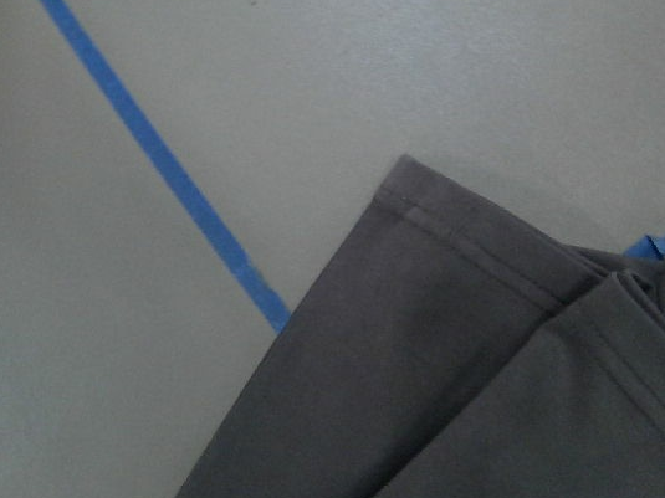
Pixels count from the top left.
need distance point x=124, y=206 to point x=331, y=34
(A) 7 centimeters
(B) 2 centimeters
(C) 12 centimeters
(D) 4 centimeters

C

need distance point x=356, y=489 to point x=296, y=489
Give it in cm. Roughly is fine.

2 centimeters

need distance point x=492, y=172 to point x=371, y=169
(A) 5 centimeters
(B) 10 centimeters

A

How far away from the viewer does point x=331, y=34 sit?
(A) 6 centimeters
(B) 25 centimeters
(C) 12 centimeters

B

